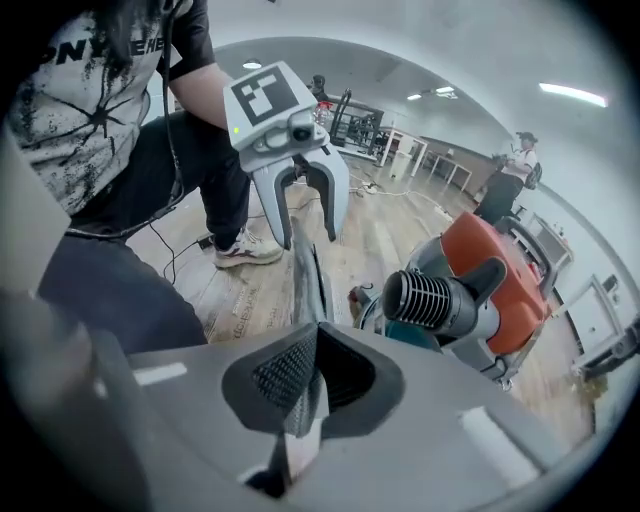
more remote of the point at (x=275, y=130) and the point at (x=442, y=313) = The point at (x=275, y=130).
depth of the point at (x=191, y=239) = 0.622 metres.
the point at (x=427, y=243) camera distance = 0.238 metres.
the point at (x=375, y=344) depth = 0.075 metres.
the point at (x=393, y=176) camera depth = 2.194 metres.
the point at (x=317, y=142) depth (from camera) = 0.154 metres.
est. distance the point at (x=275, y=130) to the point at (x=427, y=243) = 0.288 metres.
